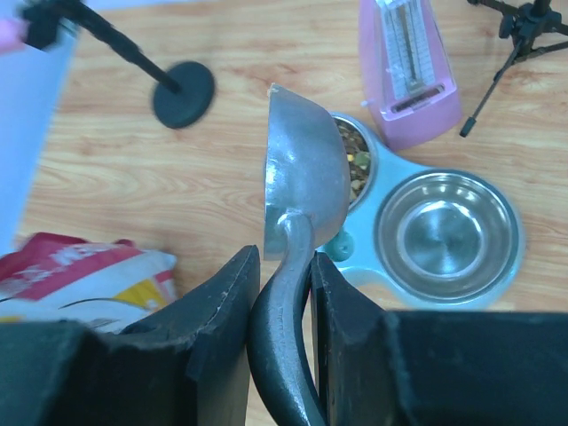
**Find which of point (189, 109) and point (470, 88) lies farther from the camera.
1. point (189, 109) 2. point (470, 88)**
1. point (189, 109)

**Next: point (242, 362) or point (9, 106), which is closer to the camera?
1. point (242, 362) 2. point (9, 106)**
1. point (242, 362)

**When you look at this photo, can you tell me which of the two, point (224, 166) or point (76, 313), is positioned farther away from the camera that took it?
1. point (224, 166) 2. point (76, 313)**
1. point (224, 166)

